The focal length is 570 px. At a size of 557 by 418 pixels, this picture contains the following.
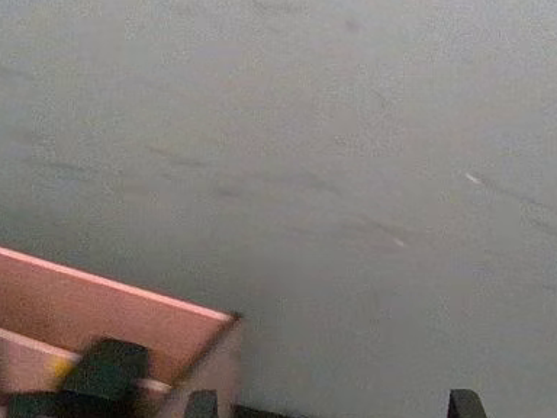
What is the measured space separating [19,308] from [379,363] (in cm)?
24.2

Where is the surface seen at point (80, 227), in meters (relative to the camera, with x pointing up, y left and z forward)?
(-0.013, 0.144, 0.423)

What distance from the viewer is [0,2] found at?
1.247ft

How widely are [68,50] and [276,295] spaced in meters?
0.215

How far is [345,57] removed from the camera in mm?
347

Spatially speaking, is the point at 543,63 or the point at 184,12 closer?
the point at 543,63

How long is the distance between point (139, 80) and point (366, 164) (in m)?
0.156

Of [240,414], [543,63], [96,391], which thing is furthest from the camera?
[240,414]

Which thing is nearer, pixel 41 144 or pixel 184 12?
pixel 184 12

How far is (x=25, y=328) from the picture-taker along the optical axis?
1.128 ft

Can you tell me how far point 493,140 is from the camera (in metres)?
0.344

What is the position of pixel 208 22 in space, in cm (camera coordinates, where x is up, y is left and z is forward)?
(11.4, 4.3, 35.7)

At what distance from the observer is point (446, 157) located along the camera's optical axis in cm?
35.3

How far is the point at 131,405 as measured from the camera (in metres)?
0.231

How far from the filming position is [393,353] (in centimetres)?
40.4

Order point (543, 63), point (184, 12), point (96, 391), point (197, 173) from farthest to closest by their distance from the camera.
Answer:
point (197, 173) → point (184, 12) → point (543, 63) → point (96, 391)

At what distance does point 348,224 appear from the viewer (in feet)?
1.247

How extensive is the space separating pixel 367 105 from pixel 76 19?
0.193m

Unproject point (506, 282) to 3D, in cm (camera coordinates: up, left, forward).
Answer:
(-4.9, -15.2, 37.0)

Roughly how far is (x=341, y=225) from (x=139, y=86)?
0.161 m

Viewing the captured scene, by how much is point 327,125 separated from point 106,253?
0.190 m

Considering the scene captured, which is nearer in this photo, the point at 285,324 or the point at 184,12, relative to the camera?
the point at 184,12

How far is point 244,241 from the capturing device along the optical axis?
0.400 m
